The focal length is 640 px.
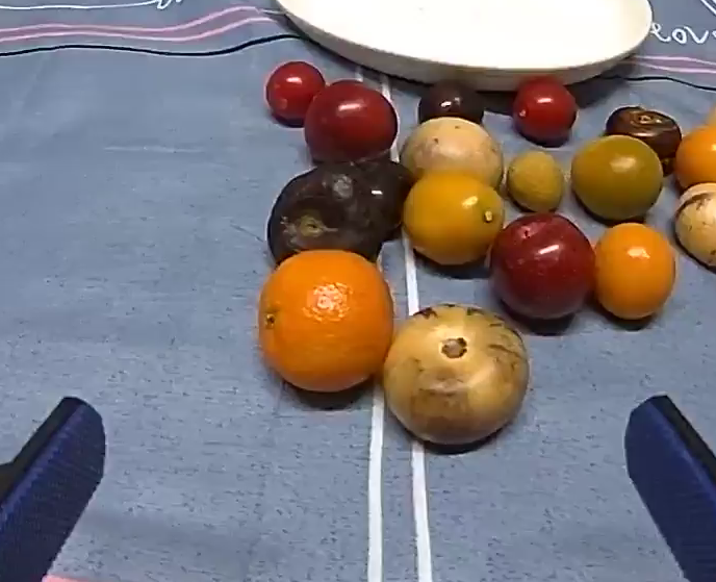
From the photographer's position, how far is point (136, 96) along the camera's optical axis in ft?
1.079

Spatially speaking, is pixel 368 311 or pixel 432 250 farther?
pixel 432 250

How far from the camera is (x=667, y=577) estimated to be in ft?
0.520

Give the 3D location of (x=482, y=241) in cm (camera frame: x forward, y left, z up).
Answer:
(23.4, -4.6, 1.8)

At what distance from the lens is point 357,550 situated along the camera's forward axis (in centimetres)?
17.2

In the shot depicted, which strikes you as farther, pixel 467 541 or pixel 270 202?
pixel 270 202

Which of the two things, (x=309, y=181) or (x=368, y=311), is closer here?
(x=368, y=311)

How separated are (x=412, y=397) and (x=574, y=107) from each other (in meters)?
0.194

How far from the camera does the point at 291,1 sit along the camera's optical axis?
374 millimetres

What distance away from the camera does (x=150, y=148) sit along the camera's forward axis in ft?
0.981

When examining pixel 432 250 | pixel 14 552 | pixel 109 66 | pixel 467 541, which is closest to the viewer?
pixel 14 552

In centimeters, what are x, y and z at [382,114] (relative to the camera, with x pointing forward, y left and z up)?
(27.4, -1.1, 7.8)

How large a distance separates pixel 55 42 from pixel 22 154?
0.117 metres

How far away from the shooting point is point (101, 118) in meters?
0.315

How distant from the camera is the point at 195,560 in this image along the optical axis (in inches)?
6.59

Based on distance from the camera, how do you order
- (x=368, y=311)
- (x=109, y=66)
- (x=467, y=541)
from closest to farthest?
(x=467, y=541) → (x=368, y=311) → (x=109, y=66)

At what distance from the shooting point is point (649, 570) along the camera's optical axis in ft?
0.528

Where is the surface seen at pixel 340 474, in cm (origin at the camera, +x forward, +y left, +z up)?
(19.3, 0.5, -5.7)

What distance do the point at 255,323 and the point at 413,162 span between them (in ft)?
0.323

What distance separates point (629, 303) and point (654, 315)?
2.4cm

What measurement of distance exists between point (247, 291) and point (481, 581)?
13.7cm

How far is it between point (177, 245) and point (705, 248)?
0.737 feet

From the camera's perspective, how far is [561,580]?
162mm
